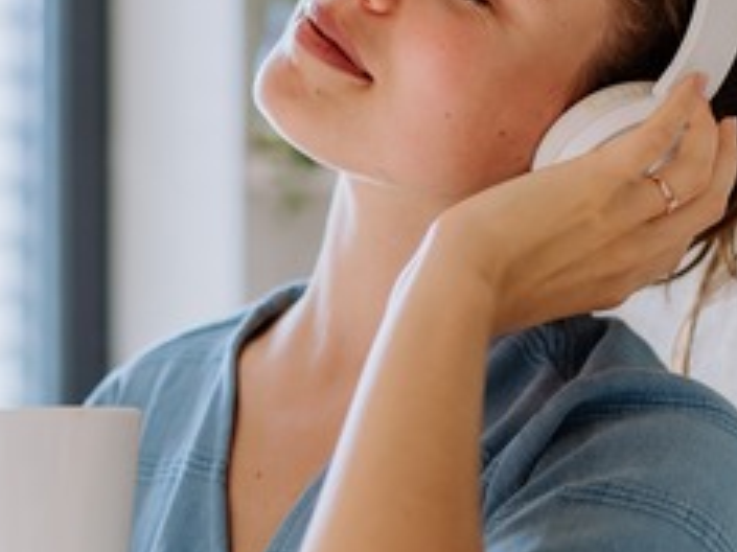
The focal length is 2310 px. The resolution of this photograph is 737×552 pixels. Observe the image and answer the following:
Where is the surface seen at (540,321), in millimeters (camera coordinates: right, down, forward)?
(73, 19, 976)

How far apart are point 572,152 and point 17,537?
1.03ft

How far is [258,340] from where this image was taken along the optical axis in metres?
1.26

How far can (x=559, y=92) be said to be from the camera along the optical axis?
113cm

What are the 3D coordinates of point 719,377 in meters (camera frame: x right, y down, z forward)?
(0.20, 0.06, 1.35)

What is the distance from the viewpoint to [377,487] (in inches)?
34.4

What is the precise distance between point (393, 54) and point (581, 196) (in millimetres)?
152

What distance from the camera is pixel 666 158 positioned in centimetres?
103

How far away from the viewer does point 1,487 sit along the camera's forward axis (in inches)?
38.7

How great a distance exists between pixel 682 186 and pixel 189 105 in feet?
6.50

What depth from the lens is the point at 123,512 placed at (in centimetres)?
103

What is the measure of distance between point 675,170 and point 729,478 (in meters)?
0.14

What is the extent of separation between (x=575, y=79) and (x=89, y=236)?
196 centimetres

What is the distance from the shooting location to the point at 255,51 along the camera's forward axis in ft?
9.57

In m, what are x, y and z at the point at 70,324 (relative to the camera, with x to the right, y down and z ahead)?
(-0.39, 0.06, 3.02)

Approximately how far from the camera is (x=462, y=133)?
1115 millimetres

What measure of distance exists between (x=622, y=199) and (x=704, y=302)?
0.89 ft

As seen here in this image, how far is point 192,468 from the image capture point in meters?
1.18
